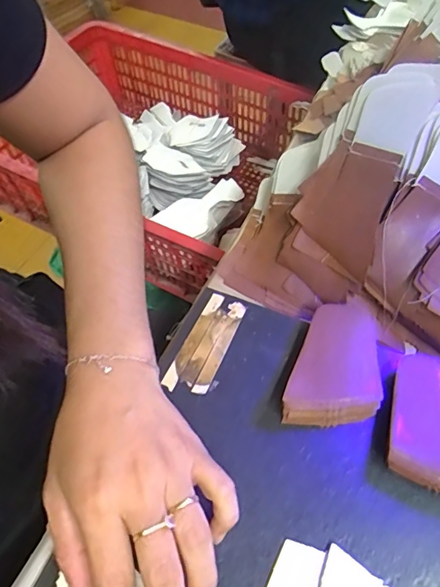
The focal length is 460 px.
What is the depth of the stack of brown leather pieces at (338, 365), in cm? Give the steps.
Endpoints: (332, 304), (332, 426)
Physical size ≈ 8.6 cm
Apparent size = 426 - 304 = 122 px
Depth = focal length × physical size / apparent size = 460 × 8.6 / 122 = 32.4 cm
